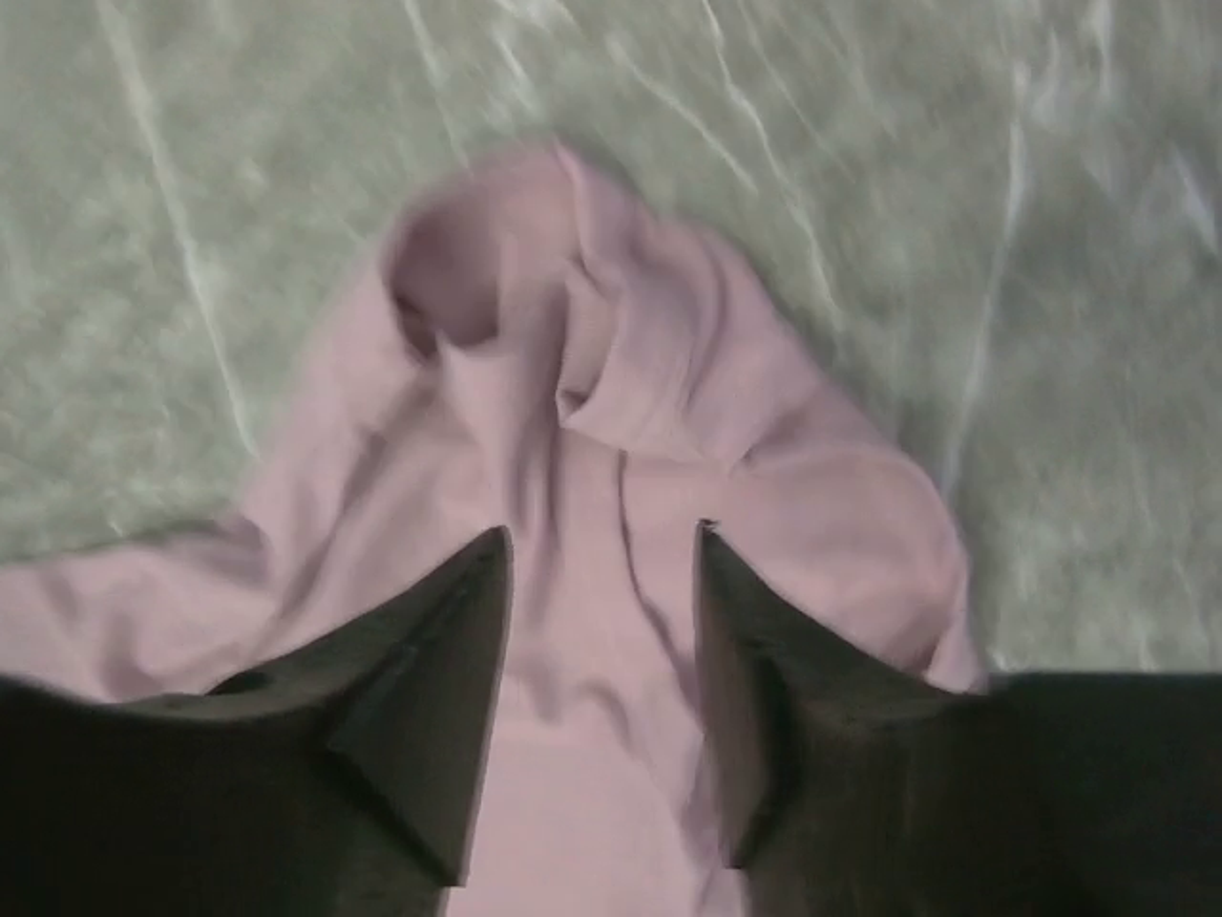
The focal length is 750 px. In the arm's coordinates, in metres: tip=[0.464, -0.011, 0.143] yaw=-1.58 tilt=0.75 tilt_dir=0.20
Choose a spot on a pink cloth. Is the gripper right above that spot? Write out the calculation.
Pink cloth: at (558, 363)
Spot straight below the gripper: (677, 464)
Offset right in the picture ≈ -0.036 m
Offset up in the picture ≈ 0.034 m
Picture right, in the arm's axes = (cos(yaw), sin(yaw)) = (cos(-1.58), sin(-1.58)) = (-0.009, -1.000)
Picture up, in the arm's axes = (-sin(yaw), cos(yaw)) = (1.000, -0.009)
Move = offset right × picture right + offset up × picture up = -0.036 × (-0.009, -1.000) + 0.034 × (1.000, -0.009) = (0.034, 0.036) m
Goal = tip + move = (0.464, -0.011) + (0.034, 0.036) = (0.498, 0.025) m
Distance to move = √(0.034² + 0.036²) = 0.050 m
Lined up (within 0.02 m)? 0.050 ≥ 0.02, so no
